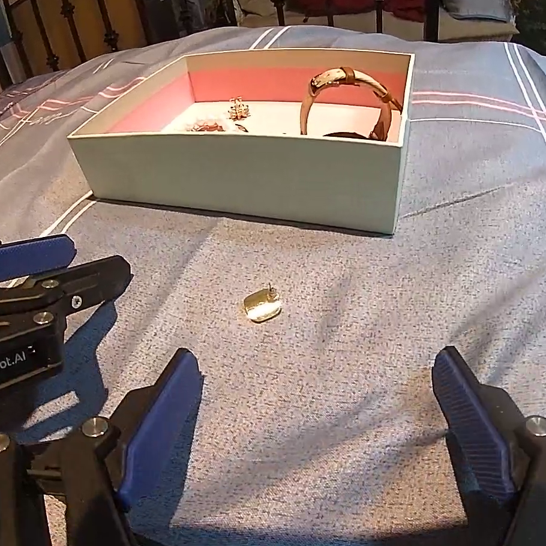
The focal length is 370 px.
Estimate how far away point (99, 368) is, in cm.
12.8
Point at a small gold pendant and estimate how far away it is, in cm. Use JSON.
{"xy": [263, 305], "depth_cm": 14.7}
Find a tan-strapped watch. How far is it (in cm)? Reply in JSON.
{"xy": [336, 77], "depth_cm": 18.4}
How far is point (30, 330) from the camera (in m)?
0.081
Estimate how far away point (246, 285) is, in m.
0.155
